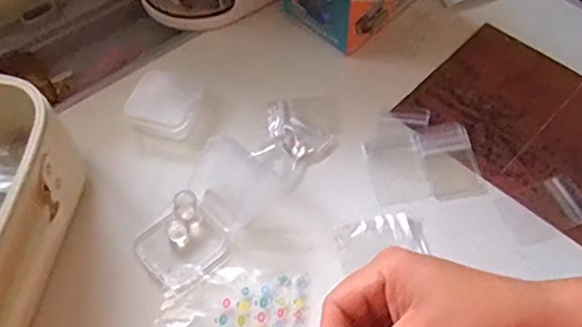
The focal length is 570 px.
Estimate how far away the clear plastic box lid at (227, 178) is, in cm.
43.1
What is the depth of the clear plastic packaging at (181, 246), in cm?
40.3
